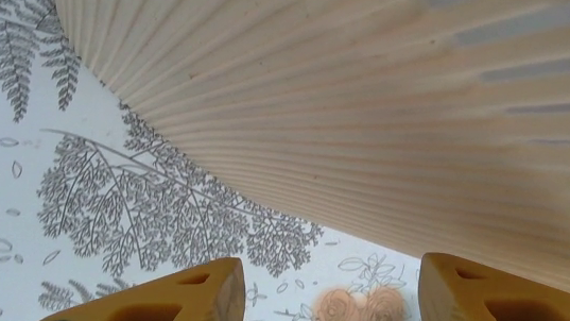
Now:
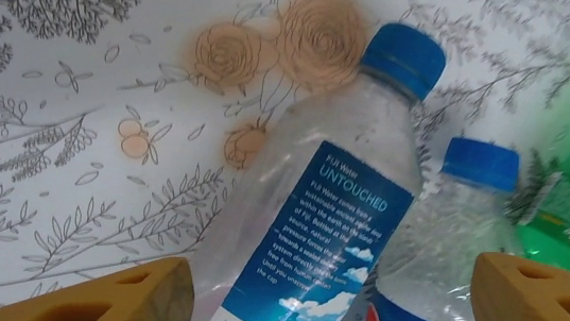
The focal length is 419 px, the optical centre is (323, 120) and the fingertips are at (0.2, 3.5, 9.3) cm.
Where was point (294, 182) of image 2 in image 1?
out of view
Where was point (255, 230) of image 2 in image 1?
out of view
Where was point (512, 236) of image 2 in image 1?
out of view
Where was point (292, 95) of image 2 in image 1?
out of view
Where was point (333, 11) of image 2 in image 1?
[393, 302]
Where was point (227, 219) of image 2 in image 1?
out of view
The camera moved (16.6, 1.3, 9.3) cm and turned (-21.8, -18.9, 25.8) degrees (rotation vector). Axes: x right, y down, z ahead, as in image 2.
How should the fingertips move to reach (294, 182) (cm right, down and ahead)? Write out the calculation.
Match in image 1: out of view, so can't triangulate
Depth ≈ 13.3 cm
Right of the camera = (x - centre x) · depth / focal length = (294 - 323) · 13.3 / 419 = -0.9 cm
Down from the camera = (y - centre y) · depth / focal length = (182 - 120) · 13.3 / 419 = 2.0 cm
From the fingertips = (right, down, depth) - fingertips = (-0.9, 2.0, 13.3) - (0.2, 3.5, 9.3) = (-1.1, -1.5, 4.0) cm
Would closing now pinch that exact spot? no
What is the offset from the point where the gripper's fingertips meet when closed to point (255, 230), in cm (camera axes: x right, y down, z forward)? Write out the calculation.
Match in image 1: out of view, so can't triangulate
Depth ≈ 13.3 cm
Right of the camera = (x - centre x) · depth / focal length = (255 - 323) · 13.3 / 419 = -2.2 cm
Down from the camera = (y - centre y) · depth / focal length = (230 - 120) · 13.3 / 419 = 3.5 cm
From the fingertips = (right, down, depth) - fingertips = (-2.2, 3.5, 13.3) - (0.2, 3.5, 9.3) = (-2.4, 0.0, 4.0) cm
Would closing now pinch that exact spot? no
